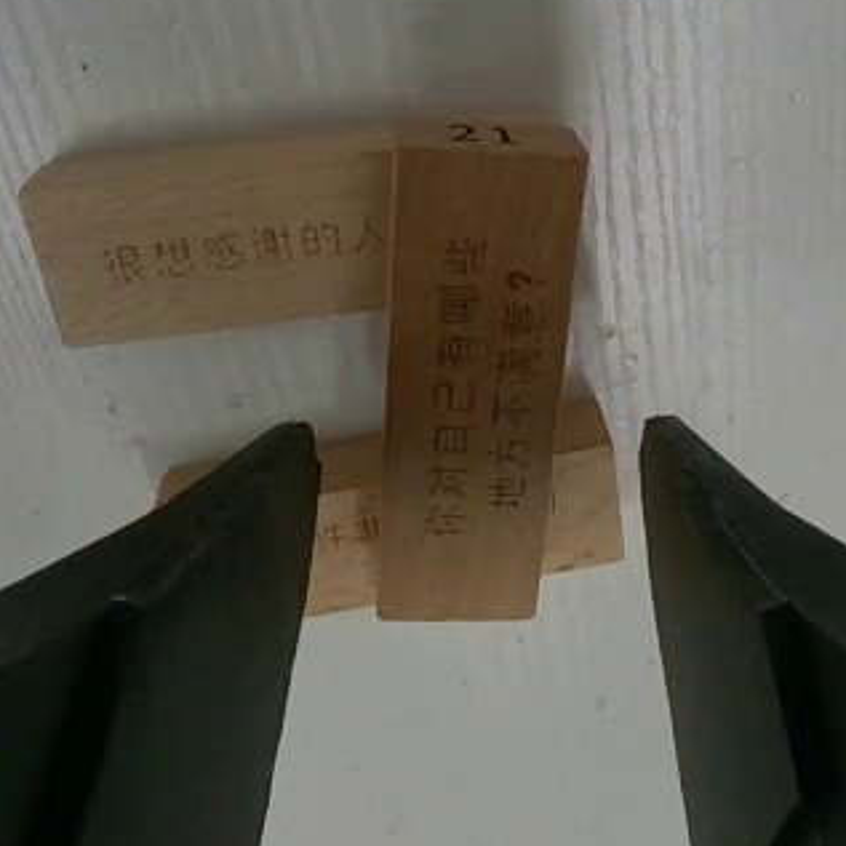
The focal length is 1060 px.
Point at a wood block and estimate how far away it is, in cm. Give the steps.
Position in the image: (489, 196)
Edge pixels: (389, 368), (560, 373)
Apparent size = √((560 - 389)² + (373 - 368)²) = 171 px
Actual size ≈ 2.3 cm
Distance from the camera = focal length · actual size / apparent size = 1060 · 2.3 / 171 = 14.3 cm
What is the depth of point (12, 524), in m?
0.18
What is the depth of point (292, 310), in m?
0.15
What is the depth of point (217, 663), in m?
0.10
